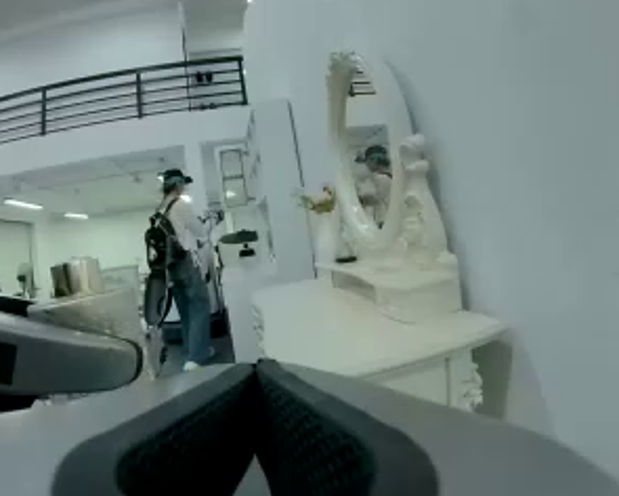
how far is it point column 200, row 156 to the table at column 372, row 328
Roughly 12.3 feet in a straight line.
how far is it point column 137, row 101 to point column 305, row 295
Roughly 13.6 feet in a straight line.
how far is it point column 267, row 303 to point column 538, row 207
Roughly 2.9 feet in a straight line.
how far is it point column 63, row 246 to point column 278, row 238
Roughly 17.0 feet in a straight line.
